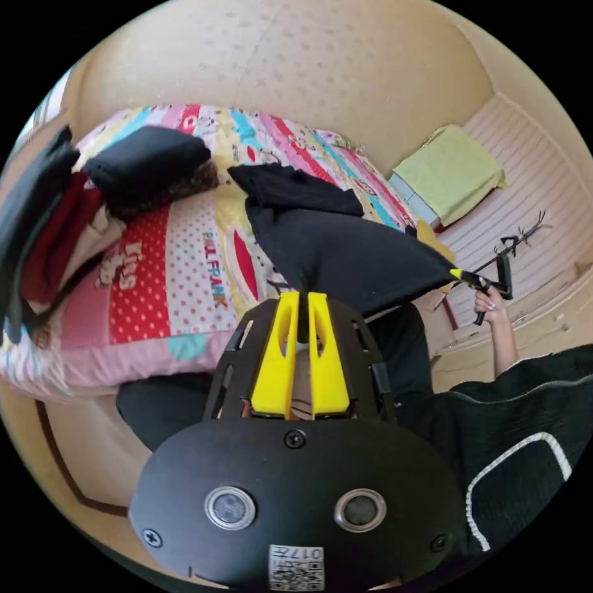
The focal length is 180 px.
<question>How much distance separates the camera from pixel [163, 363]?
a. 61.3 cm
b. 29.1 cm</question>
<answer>b.</answer>
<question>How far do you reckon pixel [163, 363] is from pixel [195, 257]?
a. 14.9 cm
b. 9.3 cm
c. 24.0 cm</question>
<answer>c.</answer>
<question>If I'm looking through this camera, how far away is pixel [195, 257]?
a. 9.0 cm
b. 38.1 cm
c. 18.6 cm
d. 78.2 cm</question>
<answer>b.</answer>
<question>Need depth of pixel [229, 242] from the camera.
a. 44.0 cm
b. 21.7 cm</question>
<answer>a.</answer>
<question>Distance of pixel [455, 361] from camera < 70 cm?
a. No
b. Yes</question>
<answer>a.</answer>
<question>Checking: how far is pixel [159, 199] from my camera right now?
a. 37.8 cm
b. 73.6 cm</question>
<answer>a.</answer>
